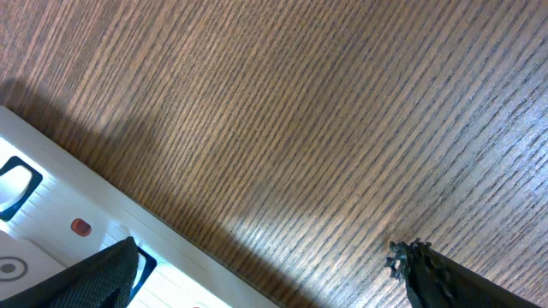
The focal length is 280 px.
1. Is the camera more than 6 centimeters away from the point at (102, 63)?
Yes.
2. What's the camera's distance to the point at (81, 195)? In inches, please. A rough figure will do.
4
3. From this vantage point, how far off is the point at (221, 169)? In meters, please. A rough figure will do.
0.11
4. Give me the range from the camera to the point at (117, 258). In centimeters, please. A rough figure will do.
8
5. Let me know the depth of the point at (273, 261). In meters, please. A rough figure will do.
0.11
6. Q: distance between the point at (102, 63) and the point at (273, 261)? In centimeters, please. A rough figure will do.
11
